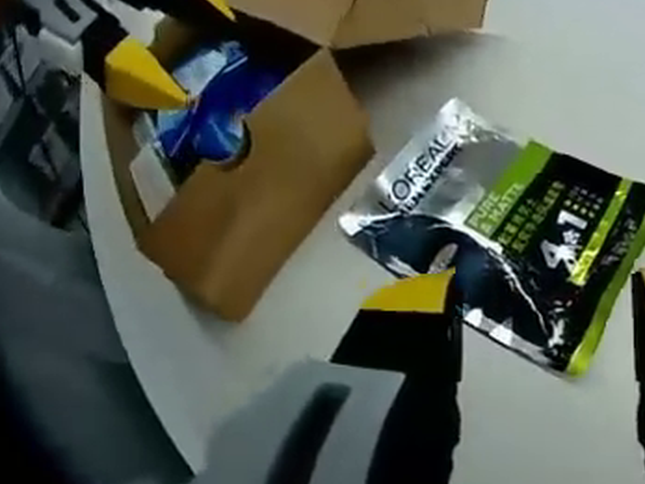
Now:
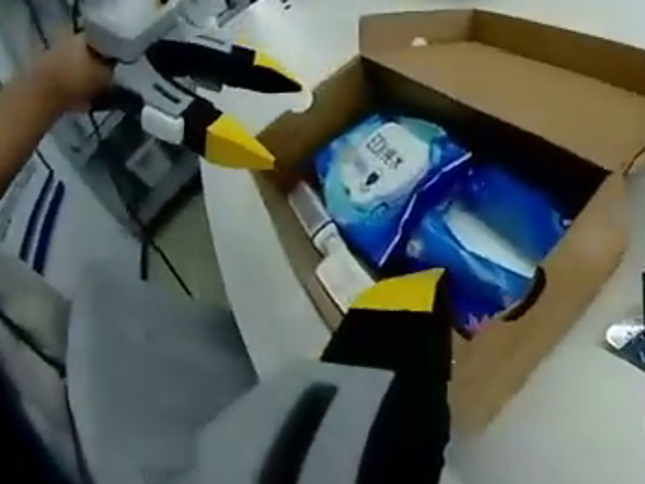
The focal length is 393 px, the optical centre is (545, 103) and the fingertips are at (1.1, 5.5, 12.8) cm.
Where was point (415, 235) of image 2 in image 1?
[199, 129]
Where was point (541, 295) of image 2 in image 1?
[250, 153]
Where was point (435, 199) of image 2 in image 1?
[220, 100]
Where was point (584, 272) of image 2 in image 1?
[312, 151]
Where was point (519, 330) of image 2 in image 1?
[240, 190]
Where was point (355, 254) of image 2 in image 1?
[161, 151]
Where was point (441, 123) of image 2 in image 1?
[240, 41]
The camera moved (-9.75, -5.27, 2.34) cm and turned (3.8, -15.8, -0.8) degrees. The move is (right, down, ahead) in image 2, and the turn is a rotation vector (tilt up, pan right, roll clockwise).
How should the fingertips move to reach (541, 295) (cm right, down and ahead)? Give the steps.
In image 1: (250, 153)
Lens distortion: too large to triangulate
Depth ≈ 16.2 cm
Right of the camera ≈ -0.2 cm
Down from the camera ≈ 8.6 cm
From the fingertips = (right, down, depth) − fingertips = (-0.2, 8.6, 16.2) − (1.1, 5.5, 12.8) = (-1.3, 3.1, 3.4) cm
Between the fingers? no
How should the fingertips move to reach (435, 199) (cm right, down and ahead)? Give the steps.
In image 1: (220, 100)
Lens distortion: too large to triangulate
Depth ≈ 24.0 cm
Right of the camera ≈ -7.0 cm
Down from the camera ≈ 6.2 cm
From the fingertips = (right, down, depth) − fingertips = (-7.0, 6.2, 24.0) − (1.1, 5.5, 12.8) = (-8.1, 0.7, 11.2) cm
Between the fingers? no
